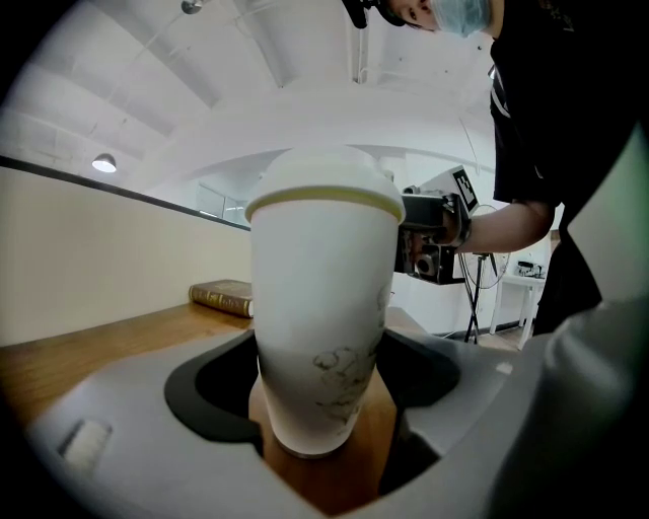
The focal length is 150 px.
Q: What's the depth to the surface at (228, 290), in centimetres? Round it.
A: 37
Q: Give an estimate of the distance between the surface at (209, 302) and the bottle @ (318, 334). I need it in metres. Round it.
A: 0.42
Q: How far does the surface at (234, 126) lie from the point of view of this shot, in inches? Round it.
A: 68
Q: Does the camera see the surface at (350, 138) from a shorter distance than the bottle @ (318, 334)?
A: nope
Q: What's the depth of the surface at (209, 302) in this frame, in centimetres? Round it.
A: 34
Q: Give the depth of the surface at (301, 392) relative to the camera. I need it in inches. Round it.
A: 2
